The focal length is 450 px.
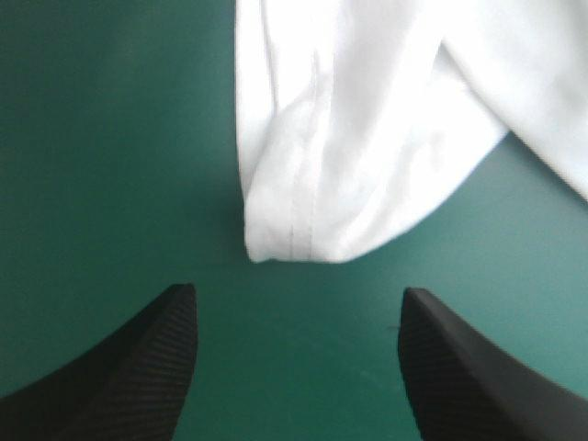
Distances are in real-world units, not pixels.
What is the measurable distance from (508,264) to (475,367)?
0.301 feet

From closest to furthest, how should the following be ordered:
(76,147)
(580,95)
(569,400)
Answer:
(569,400), (580,95), (76,147)

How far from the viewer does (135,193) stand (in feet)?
0.555

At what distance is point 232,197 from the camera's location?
0.547ft

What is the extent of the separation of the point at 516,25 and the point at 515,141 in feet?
0.130

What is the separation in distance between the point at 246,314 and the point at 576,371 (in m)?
0.125

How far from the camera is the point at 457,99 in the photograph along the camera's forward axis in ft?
0.480

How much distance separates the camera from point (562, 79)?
0.130 metres

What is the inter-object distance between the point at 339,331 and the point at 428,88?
0.095 metres

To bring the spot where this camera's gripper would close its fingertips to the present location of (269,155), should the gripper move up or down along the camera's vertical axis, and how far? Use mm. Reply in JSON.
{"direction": "up", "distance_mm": 46}

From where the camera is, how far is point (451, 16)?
13.5cm

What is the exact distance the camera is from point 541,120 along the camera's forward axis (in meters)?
0.135

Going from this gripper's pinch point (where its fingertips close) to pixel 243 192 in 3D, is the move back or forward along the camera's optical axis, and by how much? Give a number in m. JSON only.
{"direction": "forward", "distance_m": 0.044}

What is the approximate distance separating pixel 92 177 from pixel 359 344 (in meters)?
0.119

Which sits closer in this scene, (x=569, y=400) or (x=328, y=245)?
(x=569, y=400)

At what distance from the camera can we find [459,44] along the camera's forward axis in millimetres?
134

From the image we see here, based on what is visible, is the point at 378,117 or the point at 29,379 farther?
the point at 29,379

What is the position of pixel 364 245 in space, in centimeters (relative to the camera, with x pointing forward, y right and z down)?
(14.7, 2.3, 1.5)

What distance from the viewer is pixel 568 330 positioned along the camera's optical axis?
0.166 meters

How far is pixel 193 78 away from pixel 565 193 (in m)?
0.134

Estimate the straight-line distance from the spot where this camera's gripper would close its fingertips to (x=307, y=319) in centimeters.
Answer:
5.5

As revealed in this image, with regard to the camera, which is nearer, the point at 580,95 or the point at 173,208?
the point at 580,95

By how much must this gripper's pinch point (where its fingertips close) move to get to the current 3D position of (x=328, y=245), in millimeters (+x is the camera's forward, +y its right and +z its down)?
(22, 10, -17)

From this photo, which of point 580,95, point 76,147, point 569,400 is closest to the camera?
point 569,400

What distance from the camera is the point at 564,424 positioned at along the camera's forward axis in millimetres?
64

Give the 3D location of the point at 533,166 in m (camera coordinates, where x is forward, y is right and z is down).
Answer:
(0.156, 0.082, -0.011)

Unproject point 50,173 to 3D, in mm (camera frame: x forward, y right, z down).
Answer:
(170, -90, -10)
